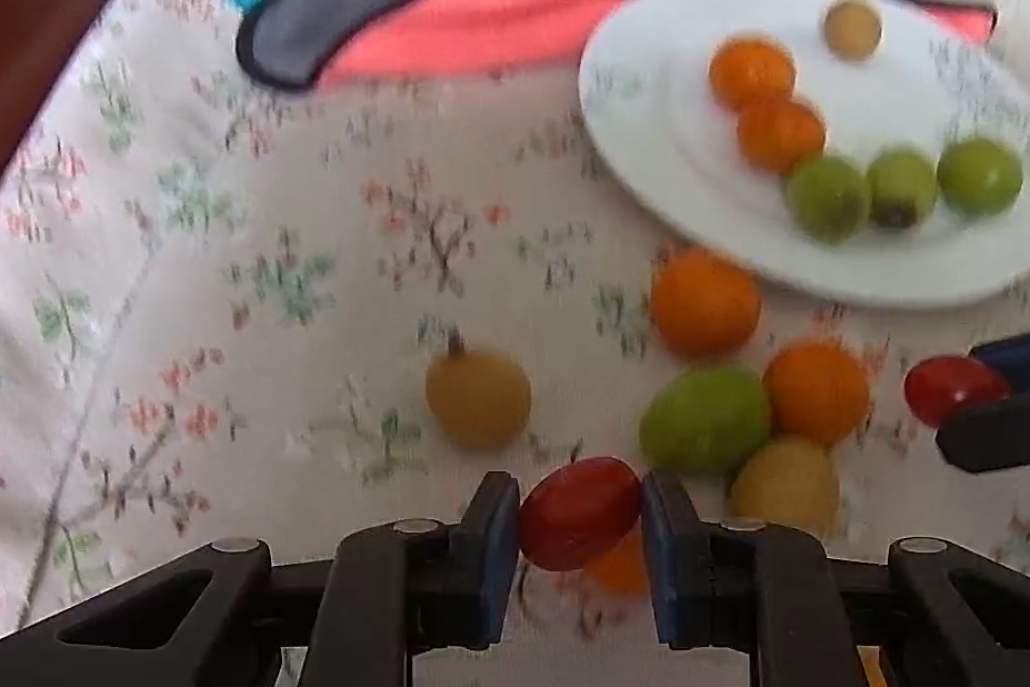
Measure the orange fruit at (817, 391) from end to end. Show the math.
Physical span ≈ 3.1 cm
Endpoints: (806, 340), (831, 447)
Apparent span = sqrt((831 - 806)^2 + (447 - 340)^2) = 110 px
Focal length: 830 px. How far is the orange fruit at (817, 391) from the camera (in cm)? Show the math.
Depth = focal length * physical span / apparent span = 830 * 3.1 / 110 = 23.4 cm
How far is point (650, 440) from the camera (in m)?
0.21
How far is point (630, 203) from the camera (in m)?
0.29
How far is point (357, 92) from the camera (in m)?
0.33
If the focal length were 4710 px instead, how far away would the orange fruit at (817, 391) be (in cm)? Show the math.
Depth = focal length * physical span / apparent span = 4710 * 3.1 / 110 = 132.7 cm
